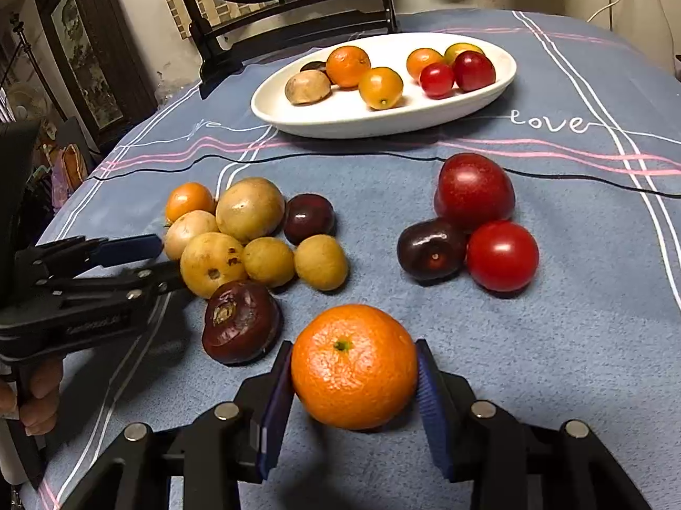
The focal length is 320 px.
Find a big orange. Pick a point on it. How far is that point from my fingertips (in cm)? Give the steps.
Where the fingertips would meet: at (359, 356), depth: about 12.9 cm
Big orange: at (353, 361), depth: about 9.6 cm
Forward = object depth - fingertip depth = 9.6 - 12.9 = -3.3 cm
Right of the fingertips: about -0.2 cm
Down from the fingertips: about -0.8 cm
Distance = sqrt(forward^2 + right^2 + down^2) = sqrt((-3.3)^2 + (-0.2)^2 + (-0.8)^2) = 3.4 cm
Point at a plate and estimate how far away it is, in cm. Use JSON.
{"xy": [318, 122], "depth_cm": 20.0}
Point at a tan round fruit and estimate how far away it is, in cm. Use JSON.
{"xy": [213, 257], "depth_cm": 15.6}
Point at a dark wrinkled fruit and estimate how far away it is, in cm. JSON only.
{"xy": [242, 321], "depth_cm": 13.8}
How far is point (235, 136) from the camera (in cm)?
30.3
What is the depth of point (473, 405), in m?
0.077
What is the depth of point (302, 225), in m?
0.170
